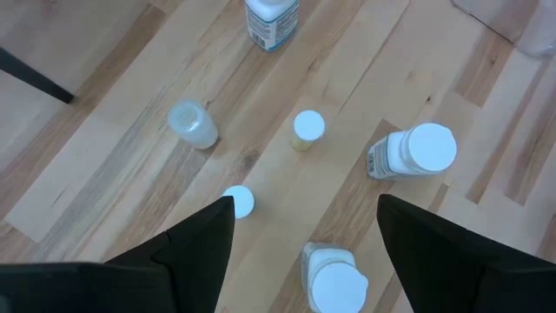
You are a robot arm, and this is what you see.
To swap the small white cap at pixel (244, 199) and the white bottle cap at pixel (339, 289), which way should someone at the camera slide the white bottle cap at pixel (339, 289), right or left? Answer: left
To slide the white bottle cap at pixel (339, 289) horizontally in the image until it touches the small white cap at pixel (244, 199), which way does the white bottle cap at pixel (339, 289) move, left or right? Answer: left
